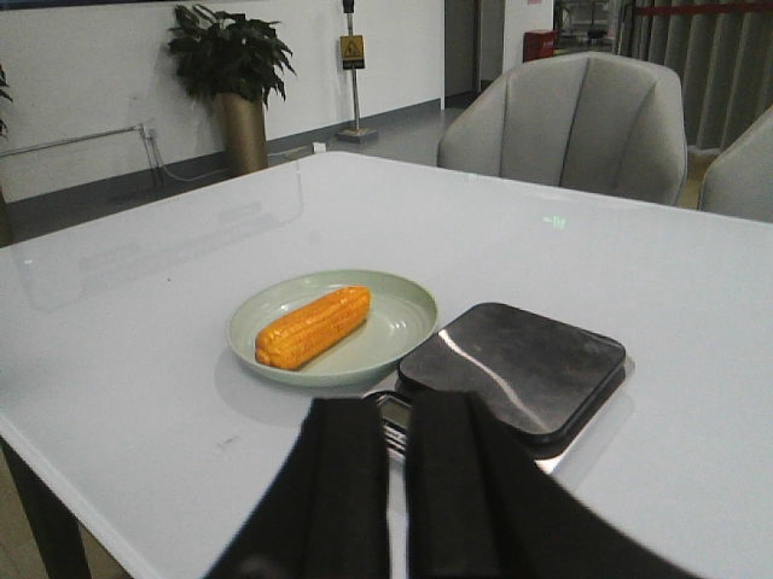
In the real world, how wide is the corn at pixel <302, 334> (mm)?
43

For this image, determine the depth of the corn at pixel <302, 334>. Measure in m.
0.508

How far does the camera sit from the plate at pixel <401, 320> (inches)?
22.8

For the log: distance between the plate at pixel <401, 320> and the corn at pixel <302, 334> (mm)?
112

